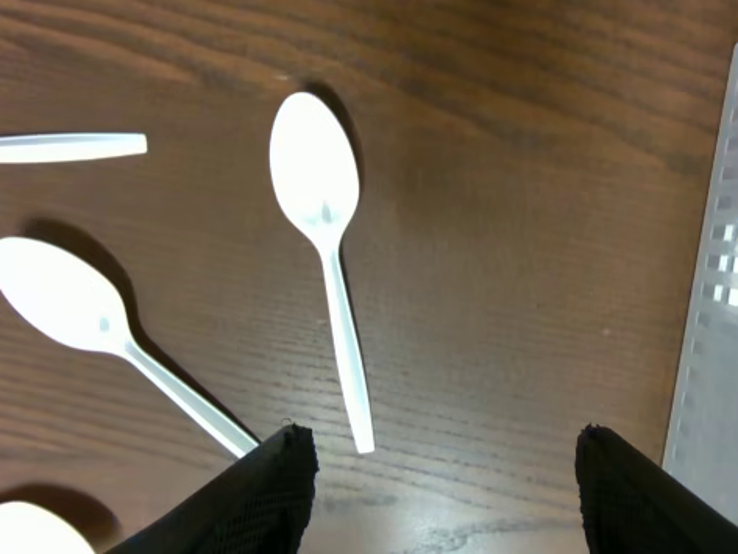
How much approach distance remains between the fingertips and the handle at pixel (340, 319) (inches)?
Still 5.4 inches.
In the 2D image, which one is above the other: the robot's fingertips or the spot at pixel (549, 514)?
The robot's fingertips appear above the spot at pixel (549, 514) in the 2D image.
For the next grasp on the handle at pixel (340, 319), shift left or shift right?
Should be left.
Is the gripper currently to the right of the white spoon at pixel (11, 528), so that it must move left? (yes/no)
yes
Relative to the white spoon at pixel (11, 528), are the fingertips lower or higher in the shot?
In the shot, the fingertips appear higher than the white spoon at pixel (11, 528).
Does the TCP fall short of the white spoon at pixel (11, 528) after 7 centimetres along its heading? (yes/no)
yes
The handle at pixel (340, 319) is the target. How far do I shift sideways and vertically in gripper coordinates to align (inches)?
To center the handle at pixel (340, 319) on the tool axis, the gripper moves 1.9 inches left and 2.1 inches down.
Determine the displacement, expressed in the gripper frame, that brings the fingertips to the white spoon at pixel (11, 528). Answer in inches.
It's 8.0 inches left, 5.6 inches down and 3.5 inches forward in the gripper's frame.
